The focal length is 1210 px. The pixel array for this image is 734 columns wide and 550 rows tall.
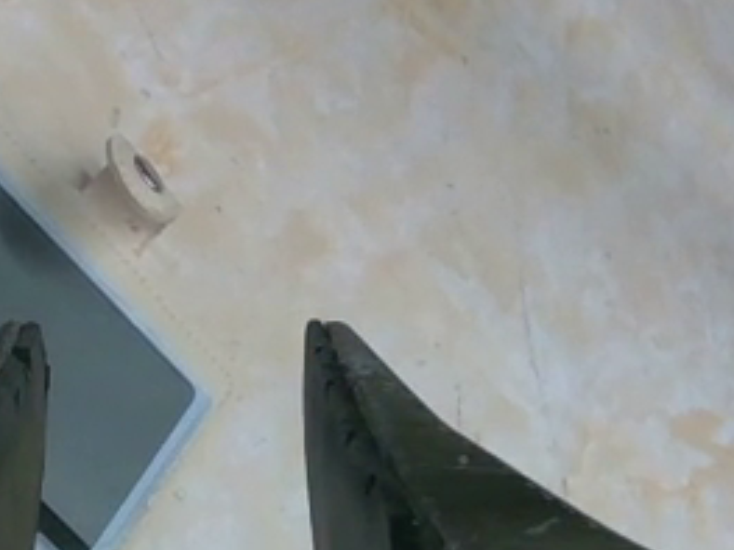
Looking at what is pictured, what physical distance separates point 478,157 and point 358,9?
61 mm

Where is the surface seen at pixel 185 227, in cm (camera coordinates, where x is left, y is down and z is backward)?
(4.7, -1.2, -30.8)

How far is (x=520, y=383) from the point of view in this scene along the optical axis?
375mm

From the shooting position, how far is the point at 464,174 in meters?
0.389

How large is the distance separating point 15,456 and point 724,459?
1.158 ft

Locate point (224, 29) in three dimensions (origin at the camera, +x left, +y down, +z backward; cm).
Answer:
(4.1, -7.0, -33.8)

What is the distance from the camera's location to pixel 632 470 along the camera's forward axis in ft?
1.300

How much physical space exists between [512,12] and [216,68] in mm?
142

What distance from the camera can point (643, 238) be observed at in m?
0.440

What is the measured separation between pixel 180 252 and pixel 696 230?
230 mm

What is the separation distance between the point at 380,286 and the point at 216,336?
0.062m

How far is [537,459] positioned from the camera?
368 millimetres

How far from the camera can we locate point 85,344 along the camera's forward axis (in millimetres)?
272

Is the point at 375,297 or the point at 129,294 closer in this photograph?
the point at 129,294

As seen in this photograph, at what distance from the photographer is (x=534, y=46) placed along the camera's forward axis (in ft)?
1.428

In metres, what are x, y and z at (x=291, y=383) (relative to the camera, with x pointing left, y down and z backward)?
(0.021, 0.028, -0.317)

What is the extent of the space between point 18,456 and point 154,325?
17.6 centimetres

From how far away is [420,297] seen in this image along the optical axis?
0.357 metres

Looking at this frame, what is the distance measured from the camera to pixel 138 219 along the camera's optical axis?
0.923 feet
